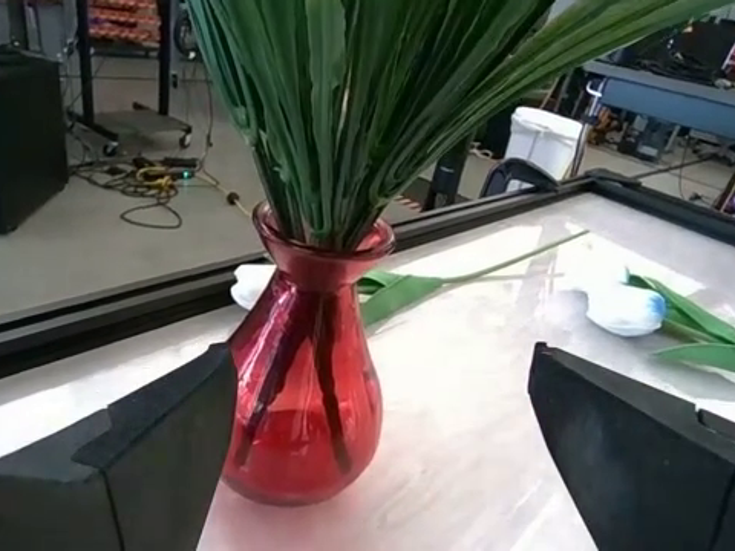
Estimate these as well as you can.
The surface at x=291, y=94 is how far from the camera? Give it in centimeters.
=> The camera is 11.0 centimeters from the surface at x=291, y=94.
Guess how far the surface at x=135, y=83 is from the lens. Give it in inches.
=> Estimated at 142.5 inches.
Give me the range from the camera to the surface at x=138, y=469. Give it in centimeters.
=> 6.3 centimeters, roughly.
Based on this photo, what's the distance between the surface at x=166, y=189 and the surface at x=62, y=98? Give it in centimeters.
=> ~60.0 centimeters
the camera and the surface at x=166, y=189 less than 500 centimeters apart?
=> Yes
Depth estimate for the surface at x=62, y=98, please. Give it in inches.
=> Approximately 85.9 inches.
